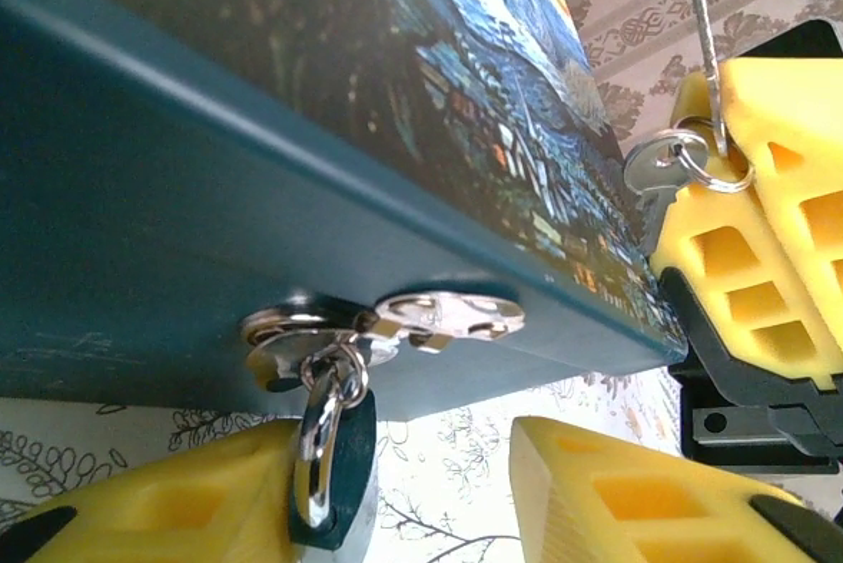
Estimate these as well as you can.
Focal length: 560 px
> Up or down, in the image from the gripper's camera, to point the fingers at the hasp near (x=395, y=320)?
Up
> How far do you have to raise or lower the gripper, in its own frame, to point straight at the box near (x=110, y=179), in cm?
Up by 6 centimetres
> How far does the box near (x=110, y=179) sit to either side of the jaws, in cm?
Left by 2 centimetres
> hmm, the shackle near (x=318, y=444)... left of my hand or right?
Left
